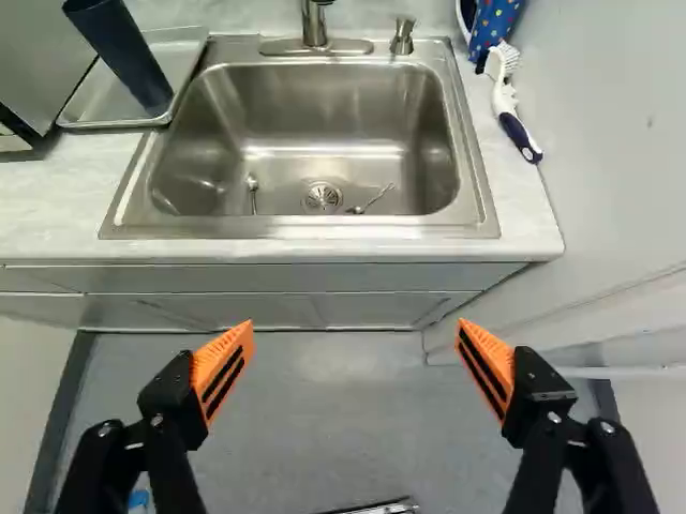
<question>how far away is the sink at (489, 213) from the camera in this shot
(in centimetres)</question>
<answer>40.9cm</answer>
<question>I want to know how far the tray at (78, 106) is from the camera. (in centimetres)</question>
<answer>48.9cm</answer>
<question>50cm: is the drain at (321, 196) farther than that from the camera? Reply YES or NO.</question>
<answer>YES</answer>
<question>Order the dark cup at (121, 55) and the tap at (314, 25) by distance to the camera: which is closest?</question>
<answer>the dark cup</answer>
